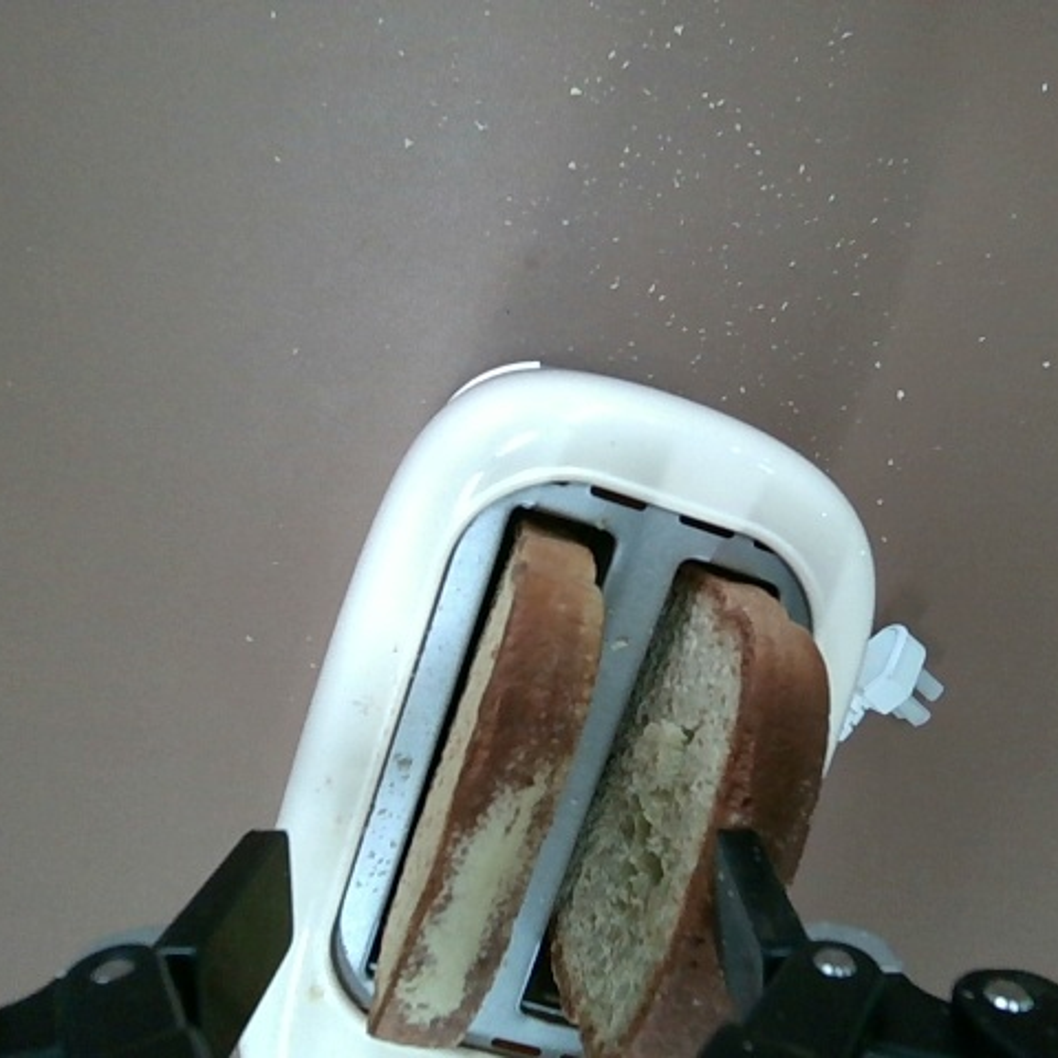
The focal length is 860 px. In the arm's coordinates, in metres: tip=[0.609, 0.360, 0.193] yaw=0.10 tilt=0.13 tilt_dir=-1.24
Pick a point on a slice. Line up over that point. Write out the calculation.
Slice: pixel (721, 739)
Spot straight below the gripper: (503, 861)
Offset right in the image ≈ 0.041 m
Offset up in the image ≈ 0.025 m
Image right, in the arm's axes = (cos(yaw), sin(yaw)) = (cos(0.10), sin(0.10)) = (0.995, 0.100)
Image up, in the arm's axes = (-sin(yaw), cos(yaw)) = (-0.100, 0.995)
Move = offset right × image right + offset up × image up = 0.041 × (0.995, 0.100) + 0.025 × (-0.100, 0.995) = (0.038, 0.029) m
New position = tip + move = (0.609, 0.360) + (0.038, 0.029) = (0.647, 0.389) m
Length of the move = √(0.038² + 0.029²) = 0.048 m
Lined up to begin with (within 0.02 m)? 0.048 ≥ 0.02, so no
